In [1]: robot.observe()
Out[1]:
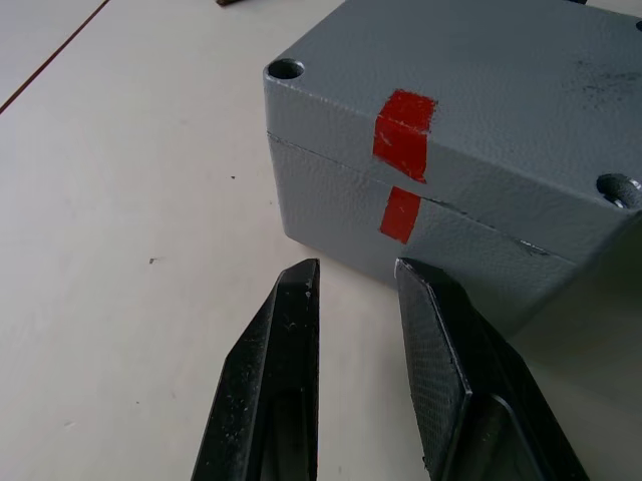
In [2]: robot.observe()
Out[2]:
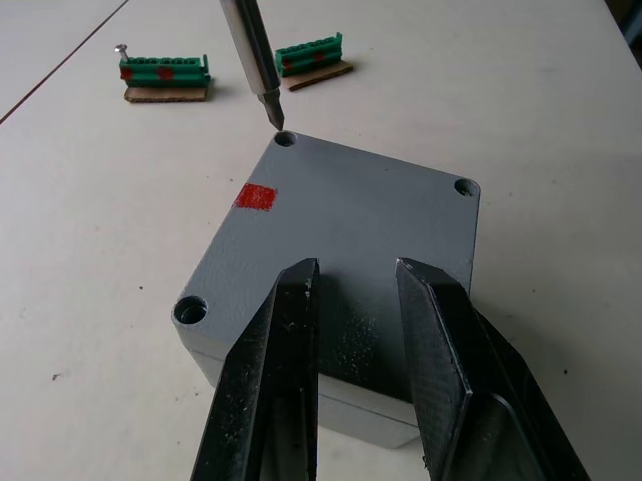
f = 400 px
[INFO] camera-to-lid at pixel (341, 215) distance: 0.118 m.
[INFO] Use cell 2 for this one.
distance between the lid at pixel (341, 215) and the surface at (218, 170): 0.108 m.
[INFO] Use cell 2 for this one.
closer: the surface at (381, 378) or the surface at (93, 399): The surface at (381, 378).
